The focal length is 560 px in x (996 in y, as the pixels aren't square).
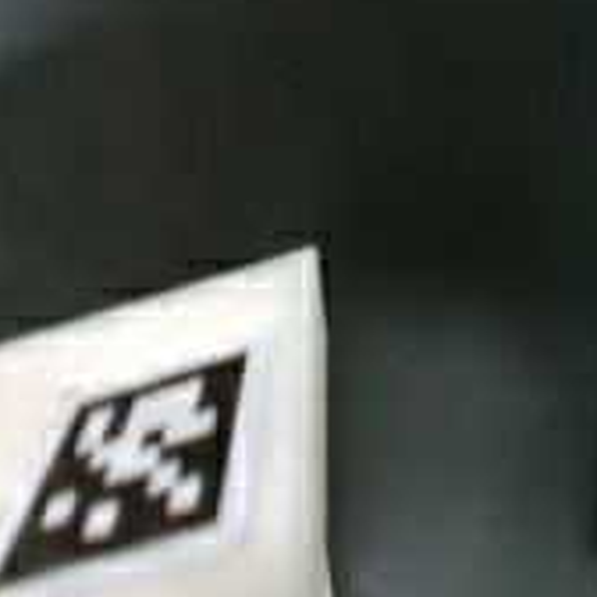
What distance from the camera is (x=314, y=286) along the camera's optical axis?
75mm

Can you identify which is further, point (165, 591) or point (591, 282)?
point (591, 282)

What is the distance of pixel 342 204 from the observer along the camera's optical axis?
7.8 centimetres

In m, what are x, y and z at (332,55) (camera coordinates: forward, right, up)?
(0.074, 0.004, 0.018)

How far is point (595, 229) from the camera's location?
0.08 meters

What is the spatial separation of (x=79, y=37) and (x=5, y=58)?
10 mm

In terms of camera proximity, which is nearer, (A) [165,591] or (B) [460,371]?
(A) [165,591]

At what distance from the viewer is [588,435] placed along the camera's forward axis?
83 millimetres

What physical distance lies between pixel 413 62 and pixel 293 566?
0.149 ft

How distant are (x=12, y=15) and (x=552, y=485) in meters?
0.09

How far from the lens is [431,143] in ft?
0.25

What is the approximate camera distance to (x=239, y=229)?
79 mm

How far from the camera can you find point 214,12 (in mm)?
74

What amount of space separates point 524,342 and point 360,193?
0.090 feet

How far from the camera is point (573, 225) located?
0.08m

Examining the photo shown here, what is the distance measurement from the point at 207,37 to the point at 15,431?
3.5 centimetres

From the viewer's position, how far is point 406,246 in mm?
79

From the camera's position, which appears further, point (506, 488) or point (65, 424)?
point (506, 488)

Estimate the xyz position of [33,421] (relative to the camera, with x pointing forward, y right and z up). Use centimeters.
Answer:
(6.7, -3.0, -0.8)

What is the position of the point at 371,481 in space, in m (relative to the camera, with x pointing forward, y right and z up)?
(0.086, 0.011, -0.016)
